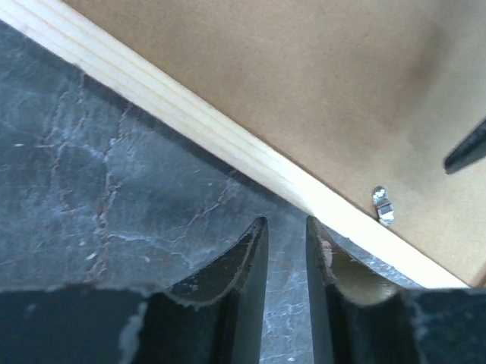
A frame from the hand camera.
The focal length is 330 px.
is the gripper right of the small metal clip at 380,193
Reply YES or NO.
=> NO
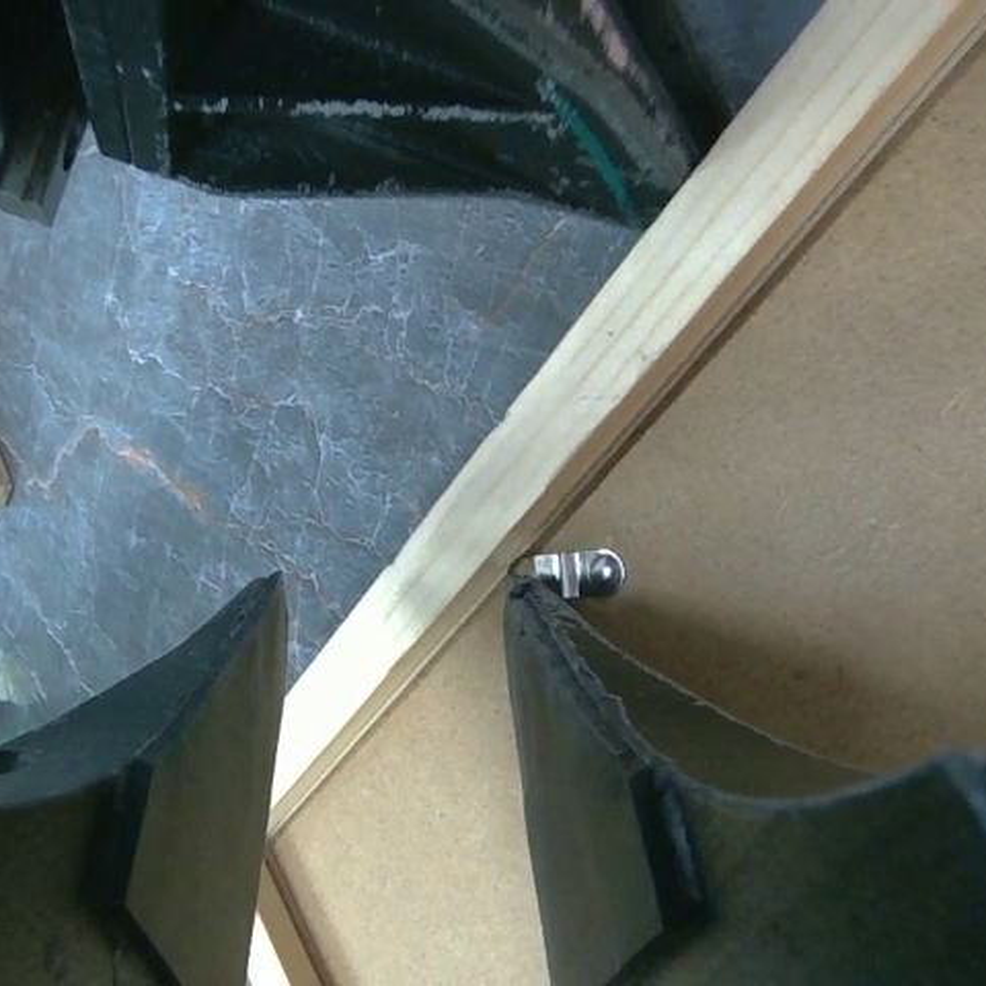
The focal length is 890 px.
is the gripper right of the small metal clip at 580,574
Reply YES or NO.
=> NO
